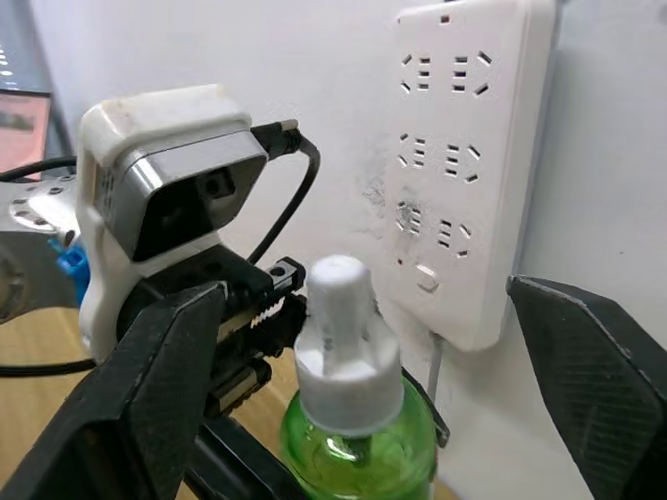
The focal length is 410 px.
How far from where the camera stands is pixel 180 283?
0.139 meters

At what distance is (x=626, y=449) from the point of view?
6.3 centimetres

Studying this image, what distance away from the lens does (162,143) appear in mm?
107

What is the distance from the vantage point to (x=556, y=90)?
0.197 meters

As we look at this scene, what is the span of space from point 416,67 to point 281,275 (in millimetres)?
147

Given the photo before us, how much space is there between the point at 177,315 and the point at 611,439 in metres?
0.078

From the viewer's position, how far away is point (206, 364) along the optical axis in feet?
0.288

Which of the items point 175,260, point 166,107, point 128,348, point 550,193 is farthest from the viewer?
point 550,193

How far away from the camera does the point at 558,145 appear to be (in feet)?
0.670

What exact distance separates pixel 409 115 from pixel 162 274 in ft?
0.547

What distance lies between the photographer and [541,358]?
88 millimetres

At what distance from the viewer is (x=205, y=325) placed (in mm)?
88

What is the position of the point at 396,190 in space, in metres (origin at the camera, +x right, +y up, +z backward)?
(0.043, 0.038, -0.269)

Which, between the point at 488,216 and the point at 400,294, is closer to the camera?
the point at 488,216

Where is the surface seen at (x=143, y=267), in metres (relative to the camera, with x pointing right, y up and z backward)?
(-0.063, -0.006, -0.138)

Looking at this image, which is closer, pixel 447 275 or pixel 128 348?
pixel 128 348

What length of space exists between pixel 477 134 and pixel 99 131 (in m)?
0.172

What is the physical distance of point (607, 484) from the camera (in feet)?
0.217

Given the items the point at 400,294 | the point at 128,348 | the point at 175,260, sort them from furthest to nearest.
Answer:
1. the point at 400,294
2. the point at 175,260
3. the point at 128,348

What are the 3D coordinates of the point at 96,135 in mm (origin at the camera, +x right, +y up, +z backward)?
(-60, 29, -104)

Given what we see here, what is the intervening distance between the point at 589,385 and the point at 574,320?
0.040 ft

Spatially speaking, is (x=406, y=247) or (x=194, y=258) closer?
(x=194, y=258)

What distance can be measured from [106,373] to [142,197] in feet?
0.171
